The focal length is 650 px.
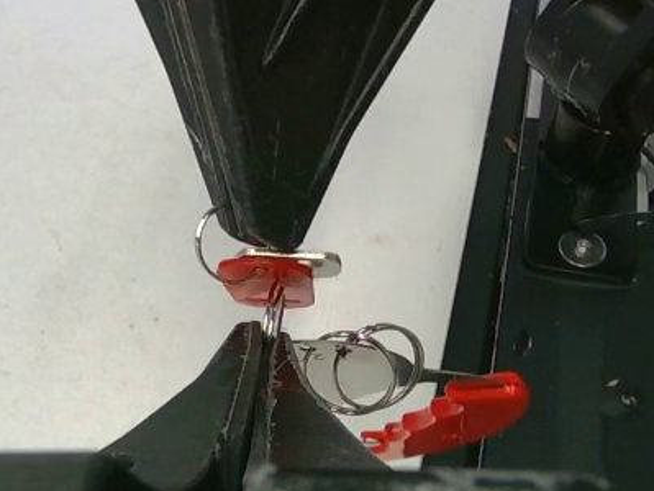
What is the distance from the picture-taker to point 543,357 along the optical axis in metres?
0.40

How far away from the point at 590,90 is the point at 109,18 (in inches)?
18.65

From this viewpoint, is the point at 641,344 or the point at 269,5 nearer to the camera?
the point at 269,5

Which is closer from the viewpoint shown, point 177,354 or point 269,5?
point 269,5

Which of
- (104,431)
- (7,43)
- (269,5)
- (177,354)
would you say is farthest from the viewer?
(7,43)

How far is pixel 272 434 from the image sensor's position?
0.08 m

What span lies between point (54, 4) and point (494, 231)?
1.673 ft

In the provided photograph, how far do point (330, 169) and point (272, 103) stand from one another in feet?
0.06

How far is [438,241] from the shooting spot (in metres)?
0.46

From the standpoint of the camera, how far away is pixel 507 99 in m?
0.54

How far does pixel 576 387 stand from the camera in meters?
0.39

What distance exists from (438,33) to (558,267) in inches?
10.33

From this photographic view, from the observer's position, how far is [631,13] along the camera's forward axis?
35.6 centimetres

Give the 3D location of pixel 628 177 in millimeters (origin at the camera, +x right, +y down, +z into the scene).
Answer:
(210, -47, 464)

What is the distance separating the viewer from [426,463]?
0.37 metres

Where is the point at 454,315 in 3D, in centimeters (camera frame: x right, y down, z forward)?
(8.3, 4.6, 42.7)

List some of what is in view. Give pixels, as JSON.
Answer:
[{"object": "red clip", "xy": [449, 416]}, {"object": "red tag", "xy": [277, 279]}]

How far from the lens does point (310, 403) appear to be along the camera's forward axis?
97 mm
